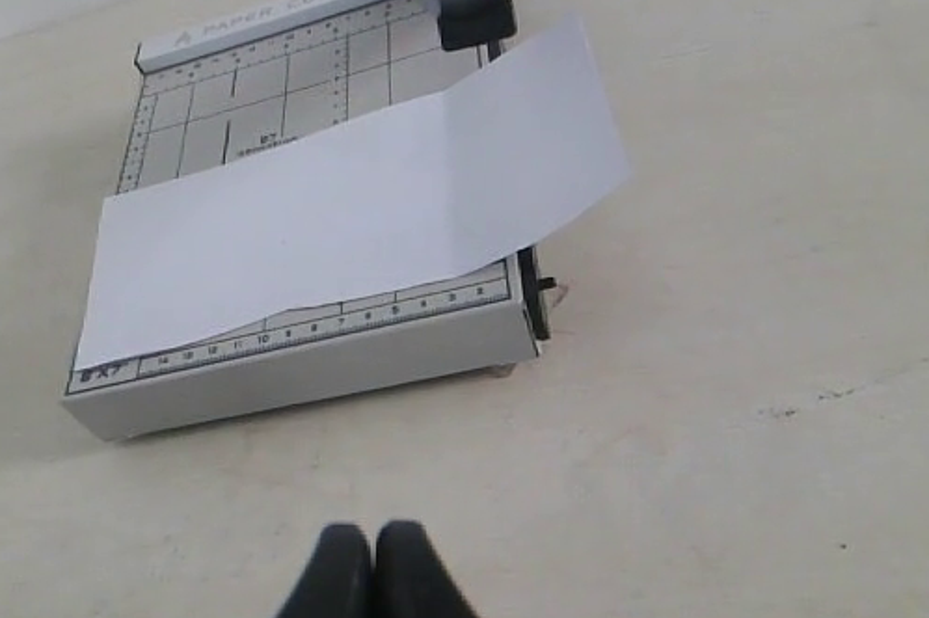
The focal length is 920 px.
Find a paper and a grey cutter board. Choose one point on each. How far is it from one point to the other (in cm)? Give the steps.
Paper: at (416, 194), depth ≈ 35.0 cm
Grey cutter board: at (239, 84), depth ≈ 43.8 cm
Gap in the image plane ≈ 10.3 cm
Depth gap = 43.8 - 35.0 = 8.8 cm
Distance = sqrt(gap in the image plane^2 + depth gap^2) = sqrt(10.3^2 + 8.8^2) = 13.5 cm
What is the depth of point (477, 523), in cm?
30.1
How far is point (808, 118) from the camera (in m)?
0.359
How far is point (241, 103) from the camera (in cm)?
42.9
